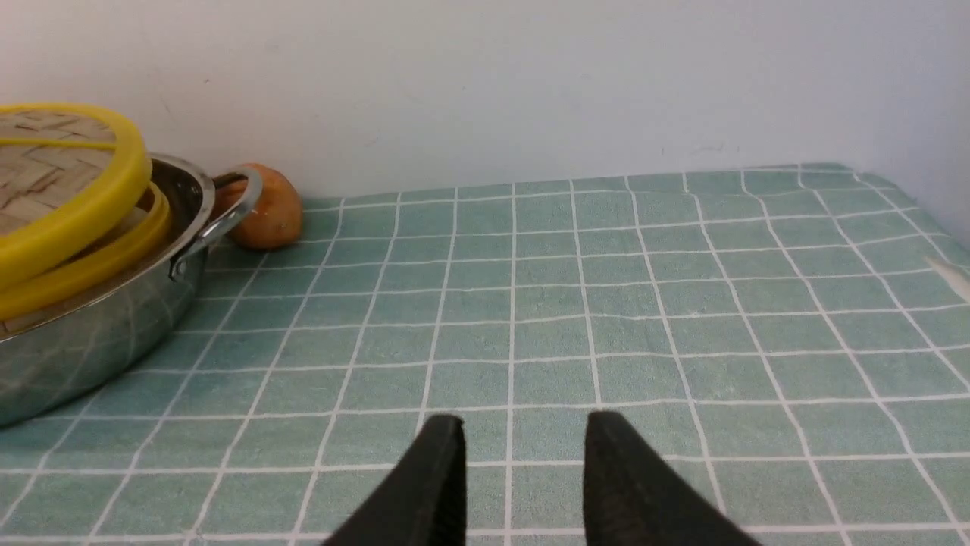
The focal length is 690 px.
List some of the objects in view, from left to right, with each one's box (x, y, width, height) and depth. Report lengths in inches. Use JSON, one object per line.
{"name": "metal bowl", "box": [0, 155, 262, 271], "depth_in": 14.5}
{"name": "yellow round basket", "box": [0, 104, 151, 189], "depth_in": 15.7}
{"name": "yellow round basket", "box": [0, 184, 171, 137], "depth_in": 16.1}
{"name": "orange pumpkin", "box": [212, 163, 90, 87], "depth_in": 20.0}

